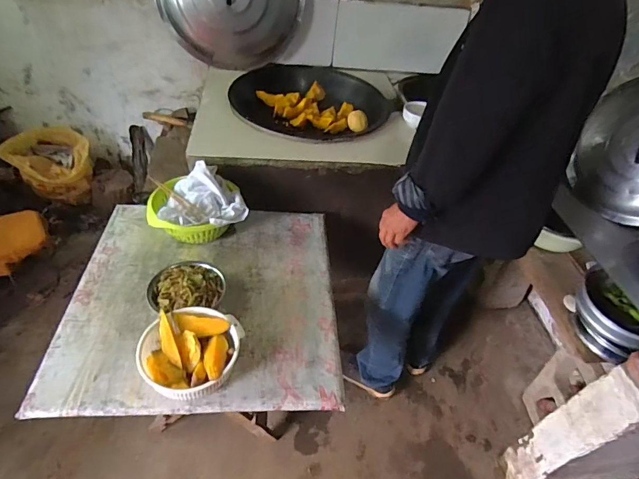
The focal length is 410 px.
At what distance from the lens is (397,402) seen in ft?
4.78

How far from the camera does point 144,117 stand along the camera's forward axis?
6.382ft

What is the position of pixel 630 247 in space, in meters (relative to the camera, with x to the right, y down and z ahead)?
(0.791, 0.020, 1.045)

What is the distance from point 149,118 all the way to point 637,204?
6.322ft

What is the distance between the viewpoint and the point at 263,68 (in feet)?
5.68

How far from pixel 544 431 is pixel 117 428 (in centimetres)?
125.7

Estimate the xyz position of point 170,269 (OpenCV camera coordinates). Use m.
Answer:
(-0.384, 0.077, 1.076)

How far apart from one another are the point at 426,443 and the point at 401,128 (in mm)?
1091

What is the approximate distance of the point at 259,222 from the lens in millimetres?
1319

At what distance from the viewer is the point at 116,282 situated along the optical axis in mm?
1078

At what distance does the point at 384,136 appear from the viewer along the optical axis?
146.3cm

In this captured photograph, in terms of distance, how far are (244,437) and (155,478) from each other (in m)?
0.27

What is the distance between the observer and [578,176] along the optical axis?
129.0 cm

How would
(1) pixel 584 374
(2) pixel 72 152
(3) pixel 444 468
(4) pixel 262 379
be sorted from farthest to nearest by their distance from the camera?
(2) pixel 72 152
(3) pixel 444 468
(1) pixel 584 374
(4) pixel 262 379

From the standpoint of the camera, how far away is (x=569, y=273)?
1.33 m

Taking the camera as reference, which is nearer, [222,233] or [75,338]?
[75,338]

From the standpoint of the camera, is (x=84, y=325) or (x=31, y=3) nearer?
(x=84, y=325)

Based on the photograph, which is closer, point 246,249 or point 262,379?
point 262,379

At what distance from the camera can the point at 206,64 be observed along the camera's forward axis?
5.784ft

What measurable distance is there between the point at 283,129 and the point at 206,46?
0.54 metres

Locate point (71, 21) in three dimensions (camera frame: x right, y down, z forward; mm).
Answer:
(-977, -858, 1649)

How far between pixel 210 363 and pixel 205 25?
4.505 feet

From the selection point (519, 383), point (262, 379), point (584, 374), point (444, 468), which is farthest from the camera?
point (519, 383)
